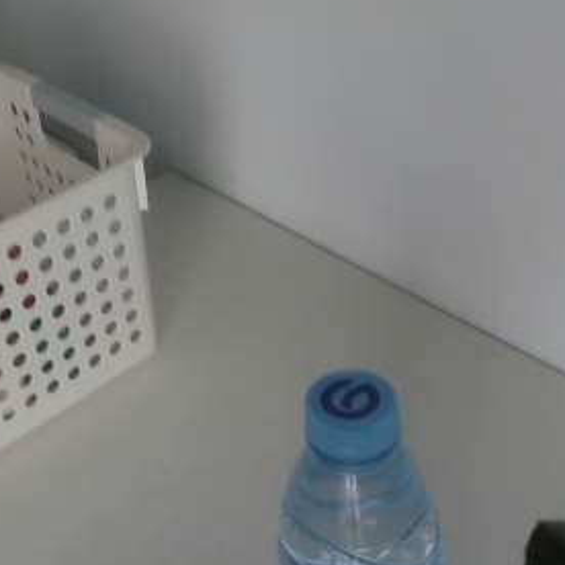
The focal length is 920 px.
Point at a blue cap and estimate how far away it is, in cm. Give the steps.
Location: (353, 410)
Endpoints: (306, 417), (400, 417)
Apparent span = 400 - 306 = 94 px
Actual span ≈ 3.0 cm
Depth = focal length · actual span / apparent span = 920 · 3.0 / 94 = 29.4 cm
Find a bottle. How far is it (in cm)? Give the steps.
Location: (363, 563)
Endpoints: (281, 537), (439, 537)
Apparent span = 439 - 281 = 158 px
Actual span ≈ 5.7 cm
Depth = focal length · actual span / apparent span = 920 · 5.7 / 158 = 33.2 cm
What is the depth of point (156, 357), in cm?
58.2
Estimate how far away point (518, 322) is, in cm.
55.3
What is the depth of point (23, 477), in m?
0.52
